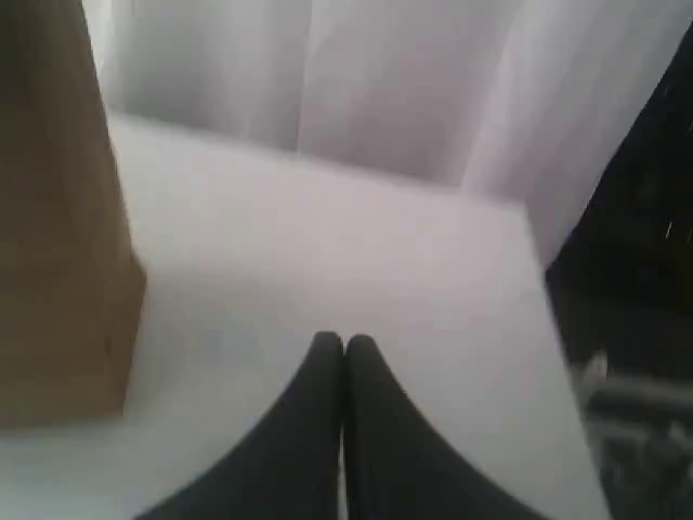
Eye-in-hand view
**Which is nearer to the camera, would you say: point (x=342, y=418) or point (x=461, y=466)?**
point (x=461, y=466)

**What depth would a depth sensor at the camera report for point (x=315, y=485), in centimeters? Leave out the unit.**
6.4

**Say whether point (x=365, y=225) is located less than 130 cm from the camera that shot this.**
Yes.

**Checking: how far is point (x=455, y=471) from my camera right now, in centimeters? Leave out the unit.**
7.0

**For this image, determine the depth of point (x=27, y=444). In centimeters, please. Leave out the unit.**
37.3

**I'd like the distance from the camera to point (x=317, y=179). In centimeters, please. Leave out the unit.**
64.1

